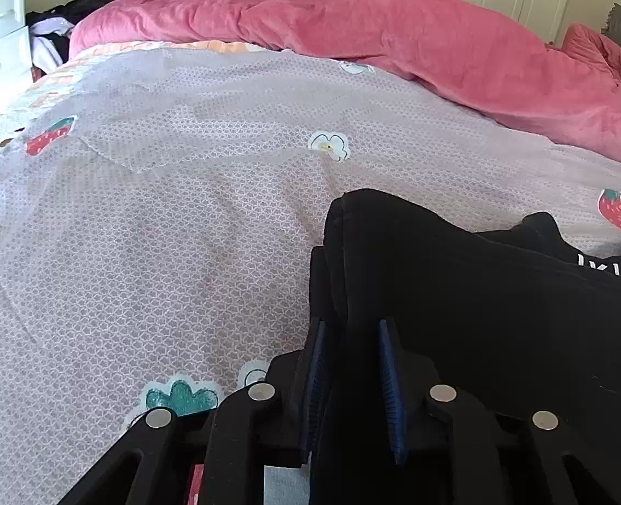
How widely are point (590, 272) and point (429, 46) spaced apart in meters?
0.369

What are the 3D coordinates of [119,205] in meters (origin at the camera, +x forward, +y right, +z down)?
(0.188, -0.122, -0.029)

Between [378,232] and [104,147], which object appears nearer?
[378,232]

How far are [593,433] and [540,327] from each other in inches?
2.55

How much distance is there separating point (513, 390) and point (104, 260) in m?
0.212

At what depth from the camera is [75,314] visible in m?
0.137

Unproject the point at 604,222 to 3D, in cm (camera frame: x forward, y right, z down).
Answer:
(23.7, 28.8, -2.9)

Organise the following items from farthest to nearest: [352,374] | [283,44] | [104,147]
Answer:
1. [283,44]
2. [104,147]
3. [352,374]

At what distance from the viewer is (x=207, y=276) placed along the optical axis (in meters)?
0.164

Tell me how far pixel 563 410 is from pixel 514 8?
2.915 metres

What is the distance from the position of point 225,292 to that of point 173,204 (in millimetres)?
72

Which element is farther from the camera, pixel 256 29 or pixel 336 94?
pixel 256 29

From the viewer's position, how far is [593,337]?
5.22 inches

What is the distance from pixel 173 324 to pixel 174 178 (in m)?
0.107

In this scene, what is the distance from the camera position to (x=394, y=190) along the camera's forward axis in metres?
0.226

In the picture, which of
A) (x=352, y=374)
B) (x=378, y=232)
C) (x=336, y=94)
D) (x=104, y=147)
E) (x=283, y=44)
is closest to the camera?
(x=352, y=374)

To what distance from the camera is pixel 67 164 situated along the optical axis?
212 millimetres

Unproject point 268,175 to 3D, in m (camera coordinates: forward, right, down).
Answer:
(0.220, -0.028, -0.051)

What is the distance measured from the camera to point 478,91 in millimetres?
351

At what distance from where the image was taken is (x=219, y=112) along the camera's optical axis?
271 mm

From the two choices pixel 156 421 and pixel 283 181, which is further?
pixel 283 181

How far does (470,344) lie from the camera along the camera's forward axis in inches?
5.01

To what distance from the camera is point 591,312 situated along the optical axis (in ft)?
0.469
